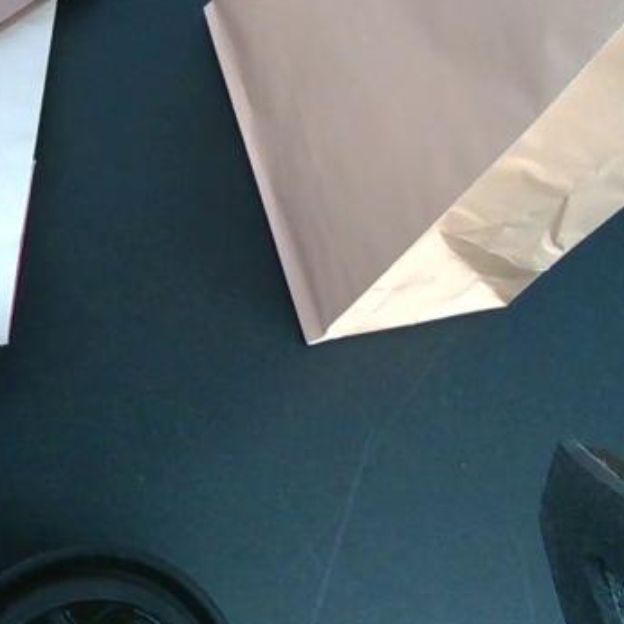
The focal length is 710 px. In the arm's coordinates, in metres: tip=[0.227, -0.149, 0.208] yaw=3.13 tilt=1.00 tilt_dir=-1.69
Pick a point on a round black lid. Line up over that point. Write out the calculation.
Round black lid: pixel (83, 621)
Where the gripper would land: (153, 570)
Offset right in the picture ≈ -0.017 m
Offset up in the picture ≈ -0.013 m
Picture right, in the arm's axes = (cos(yaw), sin(yaw)) = (cos(3.13), sin(3.13)) = (-1.000, 0.012)
Picture up, in the arm's axes = (-sin(yaw), cos(yaw)) = (-0.012, -1.000)
Move = offset right × picture right + offset up × picture up = -0.017 × (-1.000, 0.012) + (-0.013) × (-0.012, -1.000) = (0.017, 0.013) m
Target = tip + move = (0.227, -0.149) + (0.017, 0.013) = (0.244, -0.136) m
Length of the move = √(0.017² + 0.013²) = 0.021 m
Already lined up (within 0.02 m)? 0.021 ≥ 0.02, so no
